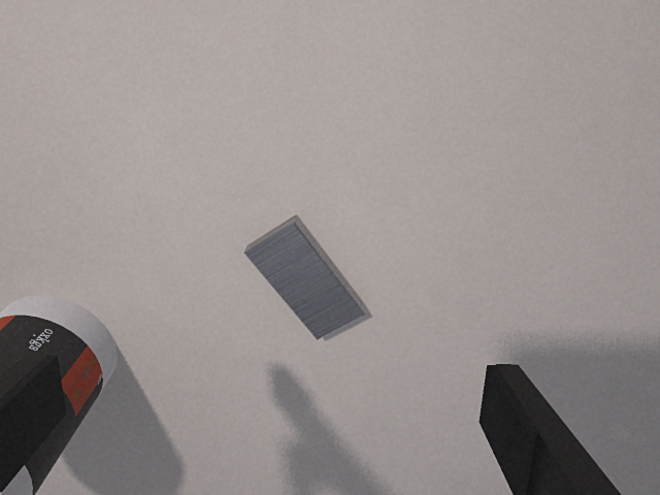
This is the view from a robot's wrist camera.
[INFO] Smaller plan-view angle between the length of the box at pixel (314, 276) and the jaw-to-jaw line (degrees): 54°
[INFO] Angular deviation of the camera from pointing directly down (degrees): 27°
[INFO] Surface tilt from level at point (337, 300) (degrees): 0°
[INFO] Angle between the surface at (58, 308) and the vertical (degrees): 0°
